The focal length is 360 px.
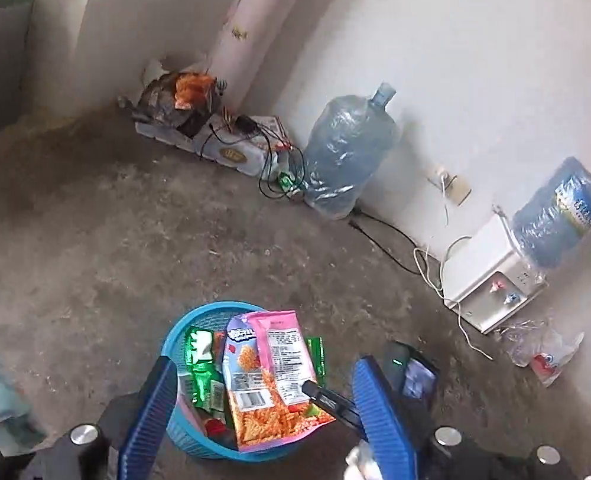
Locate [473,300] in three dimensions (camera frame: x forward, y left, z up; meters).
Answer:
(1.277, -0.695, -0.216)

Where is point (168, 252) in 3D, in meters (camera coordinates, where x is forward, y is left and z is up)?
(0.836, 0.305, -0.028)

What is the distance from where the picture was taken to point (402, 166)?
4.446ft

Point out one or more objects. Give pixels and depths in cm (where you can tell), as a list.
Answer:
- water jug (350, 152)
- bare concrete floor (119, 246): 77.7 cm
- water dispenser (497, 276)
- blue basket (196, 441)

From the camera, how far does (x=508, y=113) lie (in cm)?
110.5

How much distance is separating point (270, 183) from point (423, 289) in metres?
0.677

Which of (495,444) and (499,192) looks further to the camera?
(499,192)

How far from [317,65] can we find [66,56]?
0.864 metres

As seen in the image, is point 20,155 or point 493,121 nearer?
point 20,155

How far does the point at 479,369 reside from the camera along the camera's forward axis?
3.831 ft

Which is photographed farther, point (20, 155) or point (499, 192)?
point (499, 192)

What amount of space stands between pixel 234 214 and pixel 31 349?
0.669 m

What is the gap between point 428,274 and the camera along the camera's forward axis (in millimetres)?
1377

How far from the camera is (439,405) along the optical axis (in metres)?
0.950

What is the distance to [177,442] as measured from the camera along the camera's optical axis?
0.543m

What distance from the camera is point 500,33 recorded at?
0.966 meters

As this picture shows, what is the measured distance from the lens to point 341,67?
1223mm

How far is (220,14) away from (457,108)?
0.947 m
